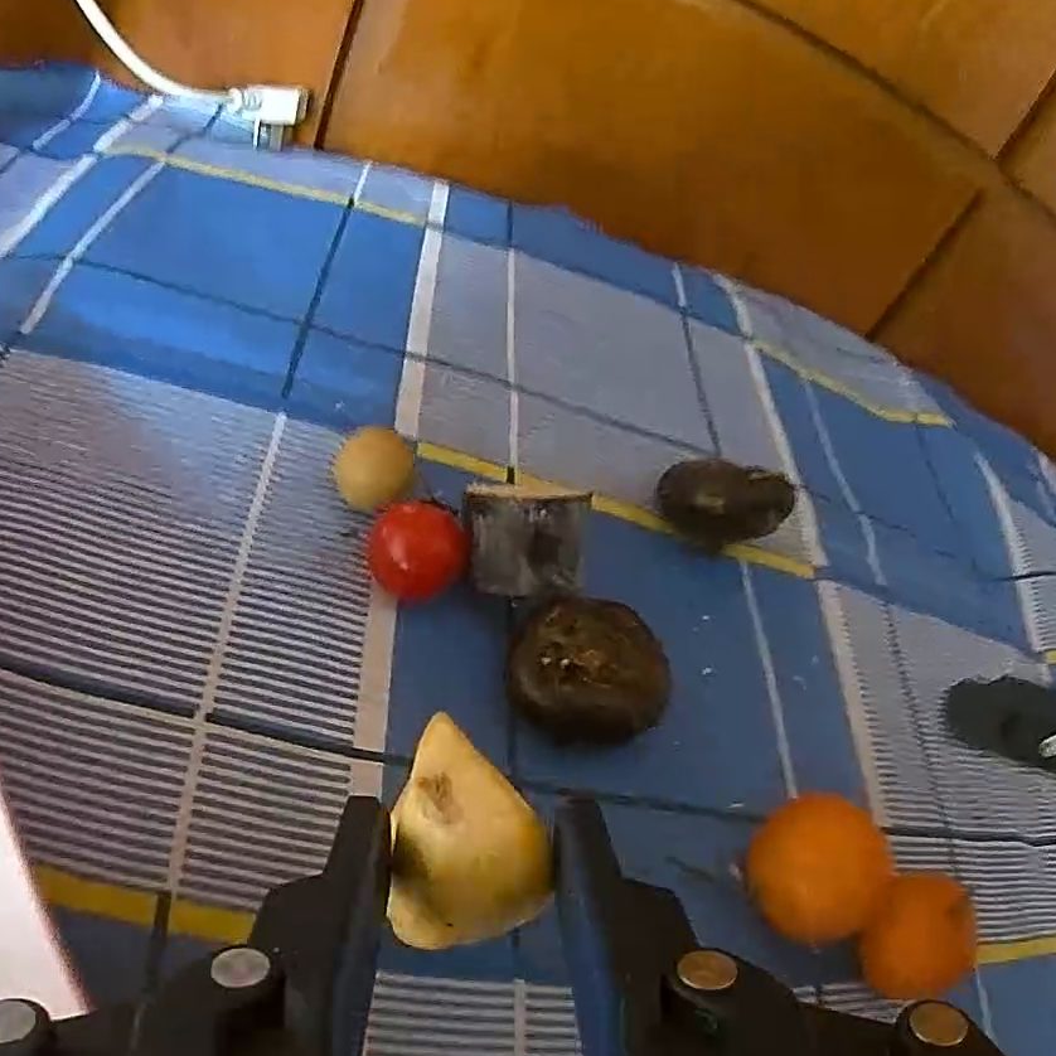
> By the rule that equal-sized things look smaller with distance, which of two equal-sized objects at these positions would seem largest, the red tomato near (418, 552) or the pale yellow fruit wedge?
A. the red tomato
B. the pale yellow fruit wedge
B
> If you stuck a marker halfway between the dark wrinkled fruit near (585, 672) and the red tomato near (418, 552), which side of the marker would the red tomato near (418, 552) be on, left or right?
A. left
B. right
A
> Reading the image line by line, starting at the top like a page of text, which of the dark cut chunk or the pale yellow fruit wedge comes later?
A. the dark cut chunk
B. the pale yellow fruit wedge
B
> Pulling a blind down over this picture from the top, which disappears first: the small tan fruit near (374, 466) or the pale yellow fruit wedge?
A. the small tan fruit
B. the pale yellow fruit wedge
A
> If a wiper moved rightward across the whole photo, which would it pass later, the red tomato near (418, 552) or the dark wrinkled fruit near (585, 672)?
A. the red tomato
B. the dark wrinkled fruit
B
